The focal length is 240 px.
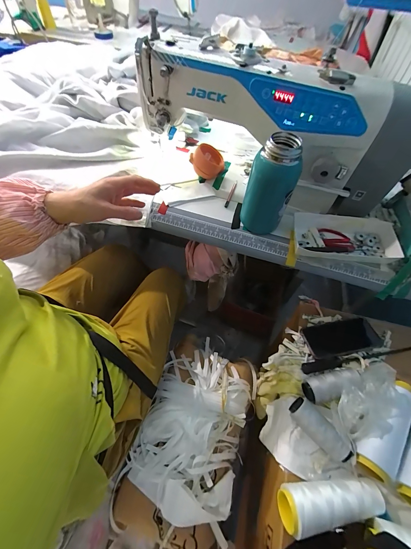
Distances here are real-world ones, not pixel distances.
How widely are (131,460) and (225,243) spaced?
19.53 inches

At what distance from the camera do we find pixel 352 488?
39.9cm

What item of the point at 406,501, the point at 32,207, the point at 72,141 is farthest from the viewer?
the point at 72,141

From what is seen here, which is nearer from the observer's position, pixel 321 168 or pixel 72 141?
pixel 321 168

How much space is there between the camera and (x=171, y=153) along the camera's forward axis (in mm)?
644

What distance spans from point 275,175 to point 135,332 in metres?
0.426

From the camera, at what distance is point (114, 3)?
3.784 feet

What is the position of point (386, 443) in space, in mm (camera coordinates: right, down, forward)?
(308, 287, 416)

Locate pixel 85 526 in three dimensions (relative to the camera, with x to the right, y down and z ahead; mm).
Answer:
(-220, 460, 447)

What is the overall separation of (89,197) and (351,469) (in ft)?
2.065

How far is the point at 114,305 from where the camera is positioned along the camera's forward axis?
611 millimetres

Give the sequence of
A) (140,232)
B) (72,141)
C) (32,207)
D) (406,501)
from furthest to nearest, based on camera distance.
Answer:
(140,232), (72,141), (406,501), (32,207)

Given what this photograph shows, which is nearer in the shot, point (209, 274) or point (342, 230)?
point (342, 230)

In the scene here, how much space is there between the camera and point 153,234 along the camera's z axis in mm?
1280

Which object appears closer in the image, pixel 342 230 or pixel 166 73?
pixel 166 73

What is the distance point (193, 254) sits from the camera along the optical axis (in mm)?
679

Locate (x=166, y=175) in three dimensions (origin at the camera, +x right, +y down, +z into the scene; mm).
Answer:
(-103, -262, 650)

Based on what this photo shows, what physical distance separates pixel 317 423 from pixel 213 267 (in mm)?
411

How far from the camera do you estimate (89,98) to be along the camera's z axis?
64.2cm

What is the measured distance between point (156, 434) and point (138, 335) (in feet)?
0.711

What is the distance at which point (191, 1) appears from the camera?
1.103m

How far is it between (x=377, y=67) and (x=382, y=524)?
1.603 meters

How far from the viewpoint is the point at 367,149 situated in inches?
15.93
